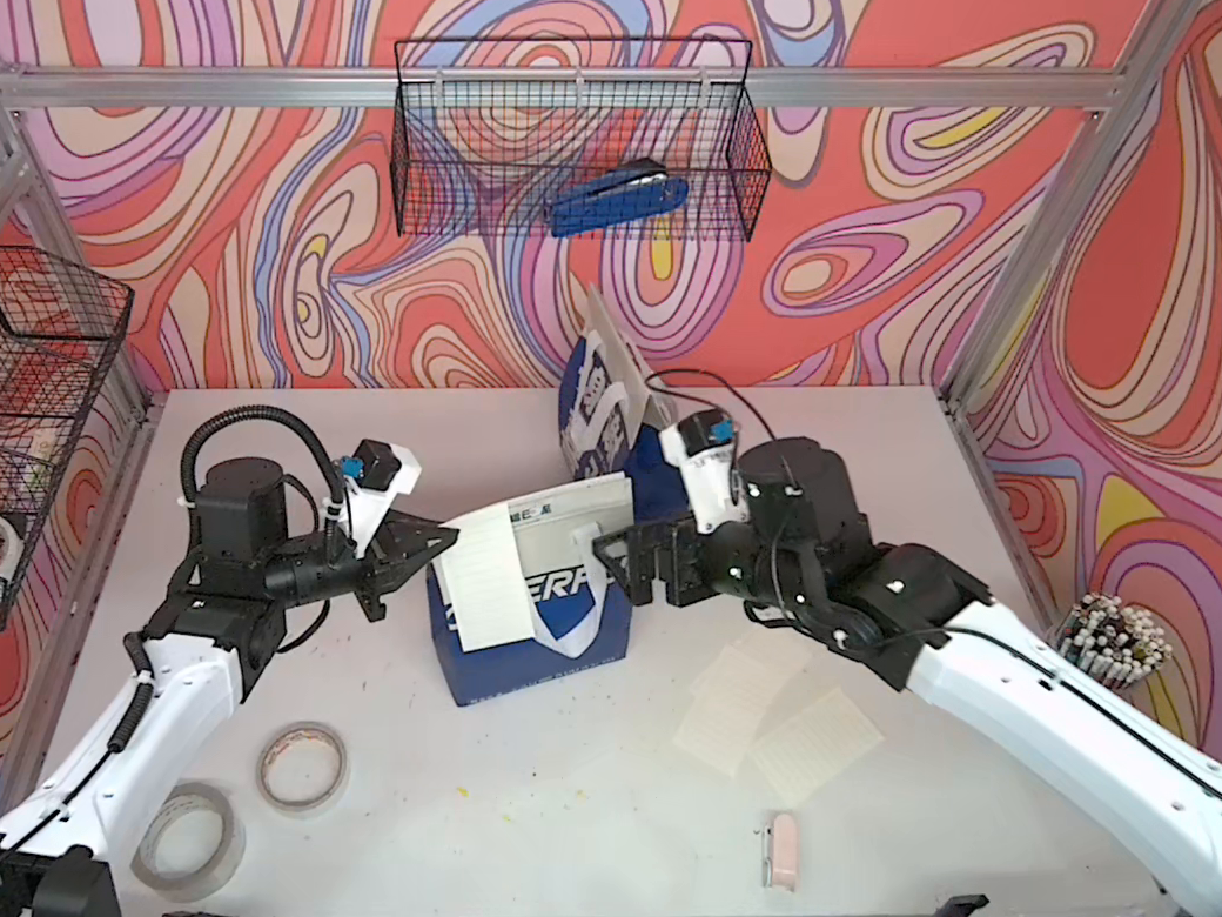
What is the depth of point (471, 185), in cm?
102.4
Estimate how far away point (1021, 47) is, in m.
0.901
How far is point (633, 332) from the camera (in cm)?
119.3
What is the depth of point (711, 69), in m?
0.912
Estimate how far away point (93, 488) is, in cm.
116.0
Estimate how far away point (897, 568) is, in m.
0.563
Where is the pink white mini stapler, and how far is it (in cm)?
(784, 829), 82.0 cm
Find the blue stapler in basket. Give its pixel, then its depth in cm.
(633, 192), 91.0 cm
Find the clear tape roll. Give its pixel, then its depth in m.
(147, 864), 0.823 m
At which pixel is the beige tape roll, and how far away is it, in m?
(302, 767), 0.890 m
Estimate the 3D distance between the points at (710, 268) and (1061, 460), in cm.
48.4
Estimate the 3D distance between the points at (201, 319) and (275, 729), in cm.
57.2
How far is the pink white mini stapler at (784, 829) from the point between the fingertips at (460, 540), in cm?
41.7
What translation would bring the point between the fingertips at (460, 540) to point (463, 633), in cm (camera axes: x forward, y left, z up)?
4.1, -0.1, -9.0
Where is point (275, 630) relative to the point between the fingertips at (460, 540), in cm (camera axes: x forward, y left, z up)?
-12.6, 13.1, -5.9
